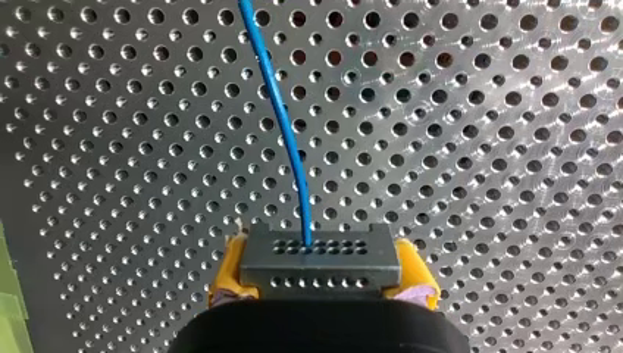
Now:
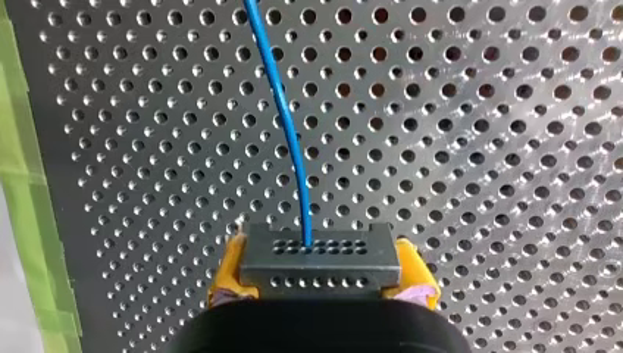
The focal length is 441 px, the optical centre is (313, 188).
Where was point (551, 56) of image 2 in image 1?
[510, 26]
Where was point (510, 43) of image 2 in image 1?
[469, 9]
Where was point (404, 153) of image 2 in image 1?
[362, 125]
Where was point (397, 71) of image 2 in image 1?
[354, 37]
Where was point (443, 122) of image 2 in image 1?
[401, 92]
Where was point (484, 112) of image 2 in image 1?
[442, 82]
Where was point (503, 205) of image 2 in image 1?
[461, 178]
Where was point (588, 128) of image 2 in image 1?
[545, 100]
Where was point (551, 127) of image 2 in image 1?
[509, 98]
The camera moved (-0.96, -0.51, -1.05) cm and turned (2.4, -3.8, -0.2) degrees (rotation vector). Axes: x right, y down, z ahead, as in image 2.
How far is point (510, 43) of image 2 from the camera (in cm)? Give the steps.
Same point in image 1: (469, 9)
Lens distortion: small
With the camera's turn undone = (469, 9) rotated by (-2.4, 3.8, 0.2) degrees = (501, 26)
Disparity in y = 26 − 43 = -17 px
Pixels from centre = 26 − 188 = -162 px
Depth = (focal length × move down − pixels from centre × move ahead) ÷ disparity = (441 × (-0.51) − (-162) × (-1.05)) ÷ (-17) = (-224.91 − 170.1) ÷ (-17) = -395.01 ÷ (-17) = 23.2 cm
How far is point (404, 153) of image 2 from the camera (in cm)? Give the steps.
Same point in image 1: (362, 125)
Lens distortion: small
With the camera's turn undone = (362, 125) rotated by (-2.4, 3.8, 0.2) degrees = (392, 143)
Disparity in x = 392 − 404 = -12 px
Pixels from centre = 392 − 313 = 79 px
Depth = (focal length × move right − pixels from centre × move ahead) ÷ disparity = (441 × (-0.96) − 79 × (-1.05)) ÷ (-12) = (-423.36 − (-82.95)) ÷ (-12) = -340.41 ÷ (-12) = 28.4 cm
